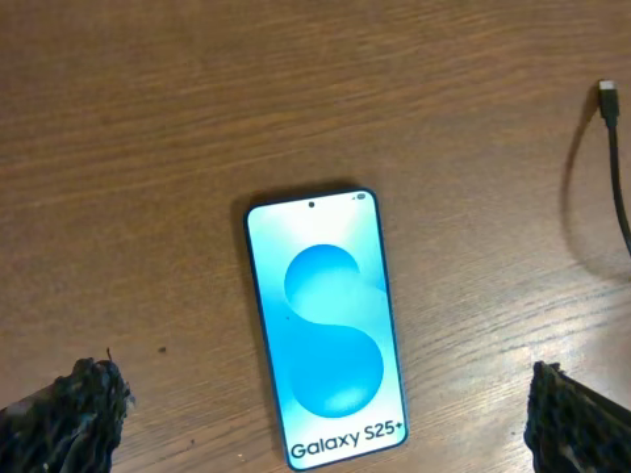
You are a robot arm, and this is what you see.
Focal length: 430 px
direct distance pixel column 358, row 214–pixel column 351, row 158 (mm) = 34
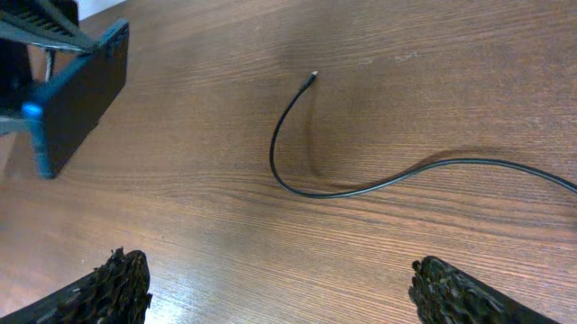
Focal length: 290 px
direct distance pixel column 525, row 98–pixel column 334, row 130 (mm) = 165
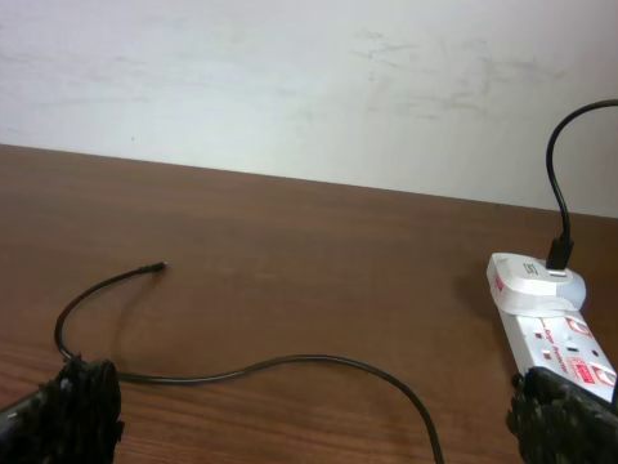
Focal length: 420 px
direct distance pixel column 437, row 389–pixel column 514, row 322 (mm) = 93
